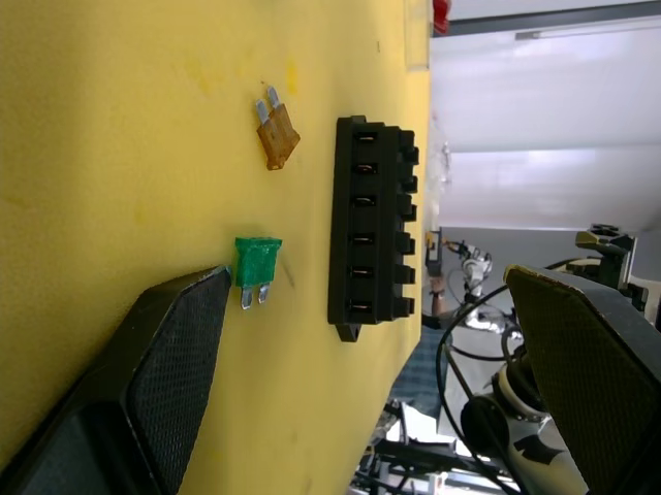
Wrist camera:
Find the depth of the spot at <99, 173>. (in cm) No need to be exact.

~7 cm

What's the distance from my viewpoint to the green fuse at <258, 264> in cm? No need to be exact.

~11 cm

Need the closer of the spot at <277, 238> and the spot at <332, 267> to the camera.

the spot at <277, 238>

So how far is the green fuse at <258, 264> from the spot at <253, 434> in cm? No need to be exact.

~5 cm

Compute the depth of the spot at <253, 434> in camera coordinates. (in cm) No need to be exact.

~11 cm

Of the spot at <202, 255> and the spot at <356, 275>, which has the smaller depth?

the spot at <202, 255>

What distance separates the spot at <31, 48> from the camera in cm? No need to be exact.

~6 cm

